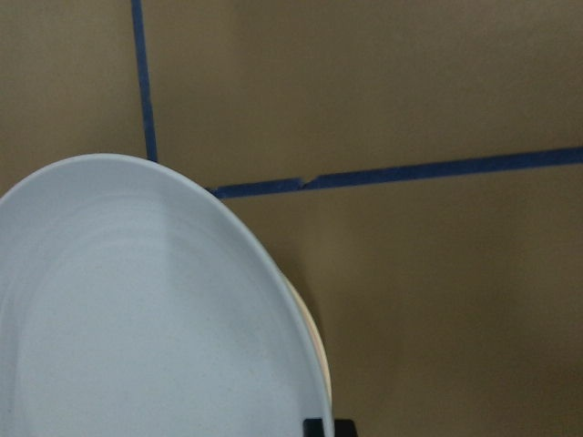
Query: How much more remote from the camera is pixel (398, 387) than pixel (158, 326)?
(A) 0.10 m
(B) 0.05 m
Result: A
Query: How far is it from pixel (455, 117) over to pixel (110, 301)?
(A) 0.23 m
(B) 0.43 m
Result: A
Query: Quick one: depth of pixel (371, 374)?
(A) 1.67 m
(B) 0.94 m
(C) 0.29 m
(D) 0.52 m
Result: C
Query: What depth does the camera see pixel (375, 208) at?
(A) 1.26 m
(B) 0.60 m
(C) 0.14 m
(D) 0.29 m
Result: D
Query: Find the distance between pixel (62, 106) and the camera.
(A) 0.21 m
(B) 0.38 m
Result: B
Query: how far apart pixel (158, 326) and pixel (398, 387)
(A) 0.09 m
(B) 0.06 m
(C) 0.13 m
(D) 0.18 m
Result: D
Query: what depth is pixel (455, 117) at
(A) 0.27 m
(B) 0.18 m
Result: A
